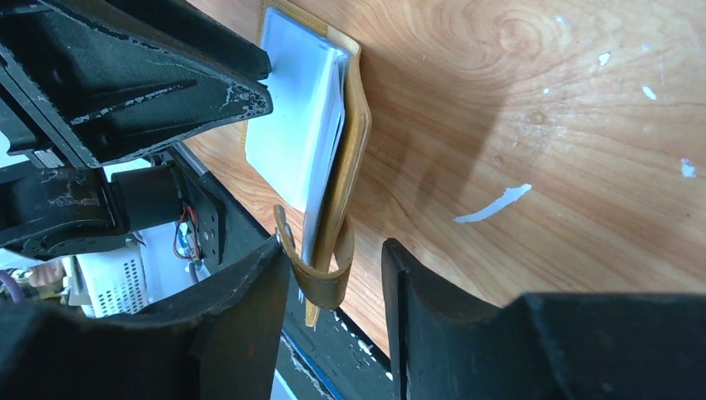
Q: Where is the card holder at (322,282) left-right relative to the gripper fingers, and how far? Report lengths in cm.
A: Left: 0.4 cm.
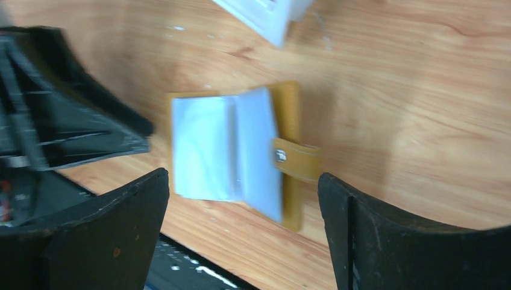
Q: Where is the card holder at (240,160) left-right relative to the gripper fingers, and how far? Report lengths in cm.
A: Left: 0.5 cm.
